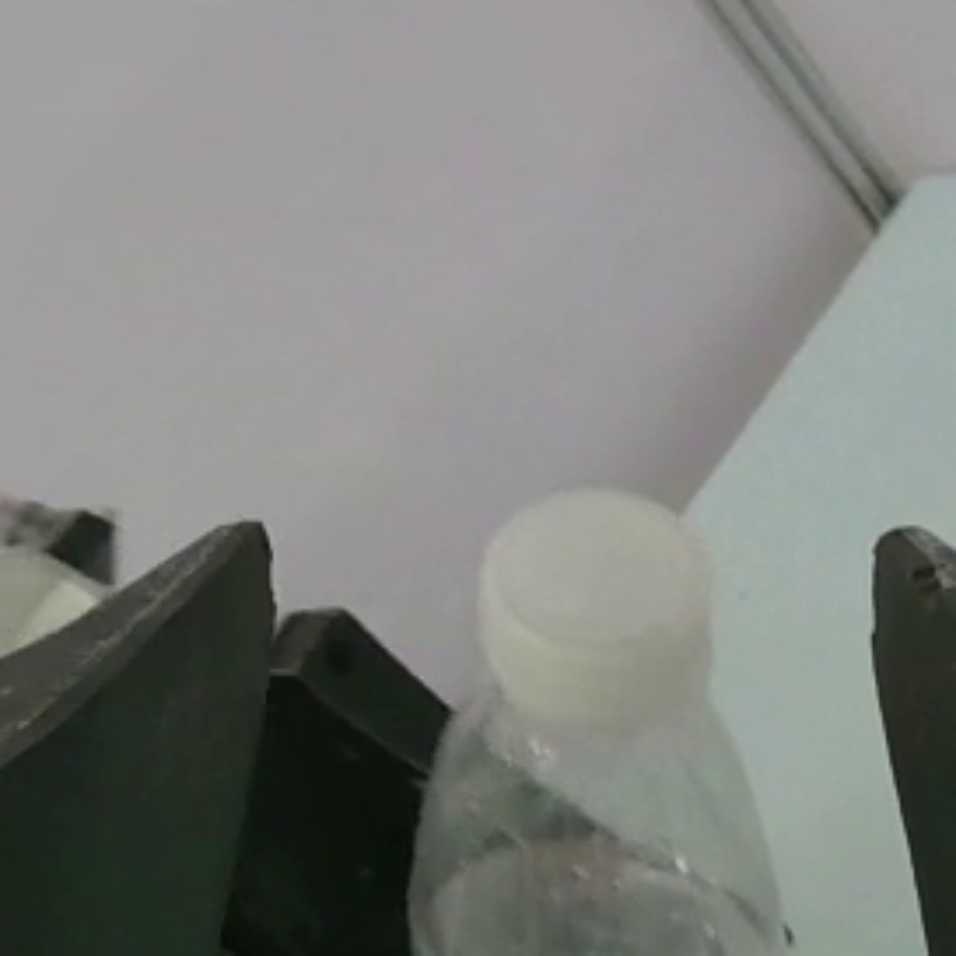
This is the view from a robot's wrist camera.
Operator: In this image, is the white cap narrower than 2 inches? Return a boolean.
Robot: True
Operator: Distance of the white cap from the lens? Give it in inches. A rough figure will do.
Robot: The depth of the white cap is 7 inches.
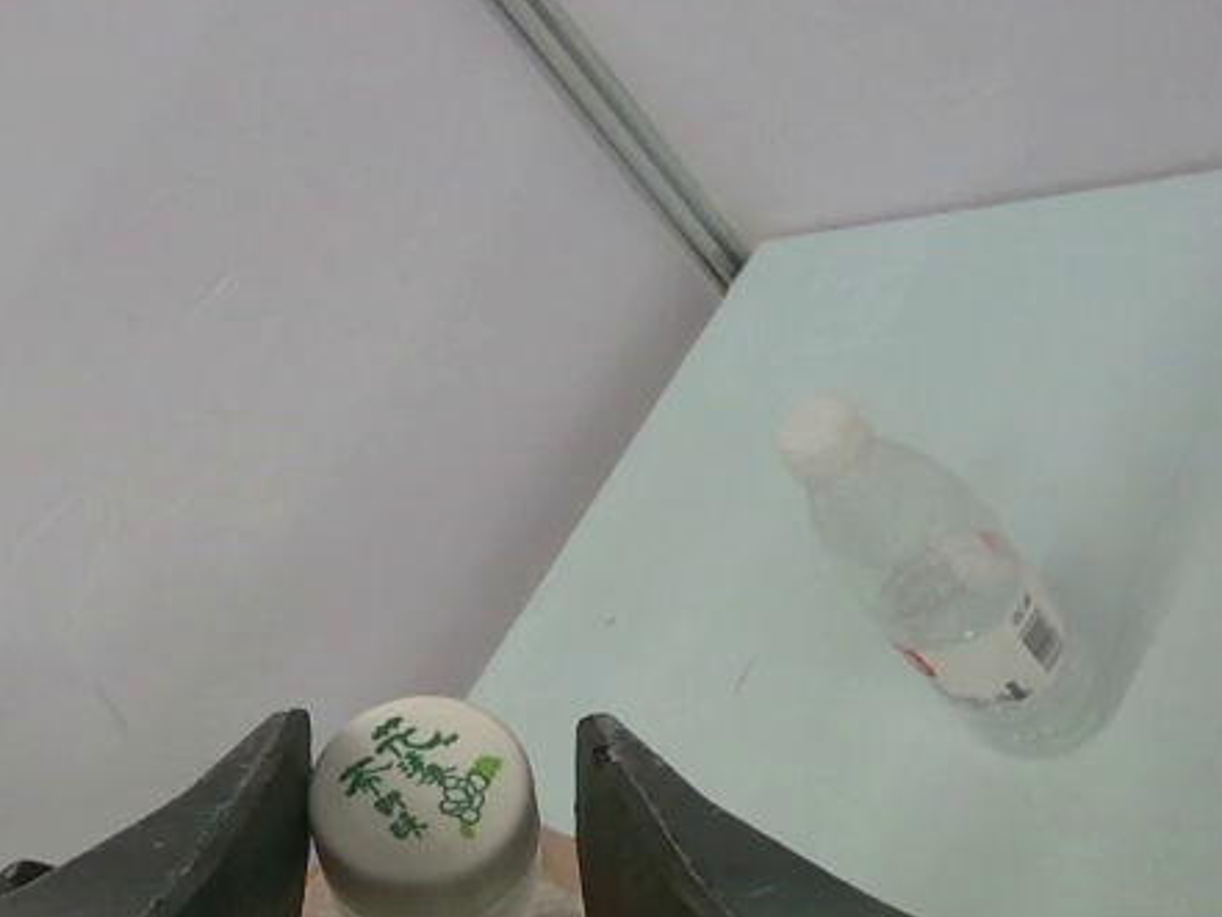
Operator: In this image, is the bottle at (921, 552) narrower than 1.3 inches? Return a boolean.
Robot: False
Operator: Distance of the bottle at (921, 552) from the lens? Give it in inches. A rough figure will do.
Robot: The depth of the bottle at (921, 552) is 17 inches.
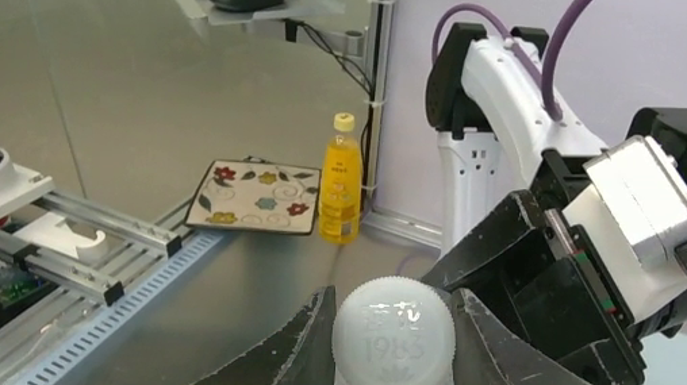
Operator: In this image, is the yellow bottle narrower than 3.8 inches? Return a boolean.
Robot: True
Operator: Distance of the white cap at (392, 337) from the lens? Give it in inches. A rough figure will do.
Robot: The depth of the white cap at (392, 337) is 5 inches.
